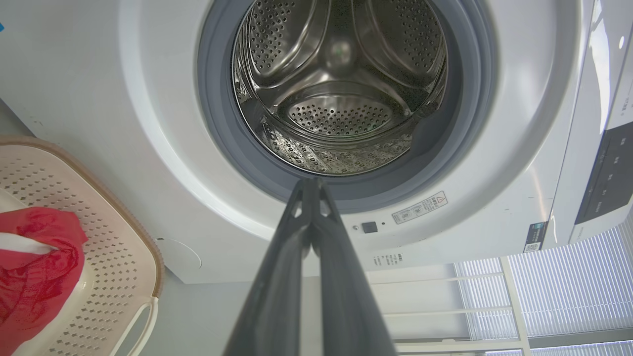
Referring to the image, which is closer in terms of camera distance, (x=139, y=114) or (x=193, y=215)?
(x=139, y=114)

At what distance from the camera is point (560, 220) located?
329 millimetres

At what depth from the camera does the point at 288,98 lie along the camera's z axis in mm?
708

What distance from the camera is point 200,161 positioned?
1.210 ft

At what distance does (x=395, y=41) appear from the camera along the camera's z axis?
56.6cm

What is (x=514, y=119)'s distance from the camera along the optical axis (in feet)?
0.892

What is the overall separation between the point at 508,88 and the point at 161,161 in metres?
0.451

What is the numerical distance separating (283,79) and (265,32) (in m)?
0.122

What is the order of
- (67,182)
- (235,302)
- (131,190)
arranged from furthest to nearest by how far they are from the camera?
(235,302), (131,190), (67,182)

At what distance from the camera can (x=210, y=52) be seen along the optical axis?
0.277 m

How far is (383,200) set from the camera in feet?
1.194

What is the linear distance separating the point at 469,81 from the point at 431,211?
0.636 feet

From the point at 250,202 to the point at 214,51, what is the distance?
231 mm

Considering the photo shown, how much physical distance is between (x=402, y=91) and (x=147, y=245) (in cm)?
65.5

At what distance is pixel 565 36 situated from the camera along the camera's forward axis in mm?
212

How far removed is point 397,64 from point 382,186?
382 millimetres

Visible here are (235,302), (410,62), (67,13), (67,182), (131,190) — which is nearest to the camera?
(67,13)

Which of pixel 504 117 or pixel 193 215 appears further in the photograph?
pixel 193 215

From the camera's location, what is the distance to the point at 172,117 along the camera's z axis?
33.1cm

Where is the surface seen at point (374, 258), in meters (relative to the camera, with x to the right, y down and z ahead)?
(0.103, 0.149, 0.414)

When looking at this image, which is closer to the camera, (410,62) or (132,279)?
(132,279)

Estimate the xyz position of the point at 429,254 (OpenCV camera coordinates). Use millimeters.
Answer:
(188, 137, 395)

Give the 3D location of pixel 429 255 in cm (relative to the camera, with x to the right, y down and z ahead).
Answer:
(18.8, 13.7, 39.5)
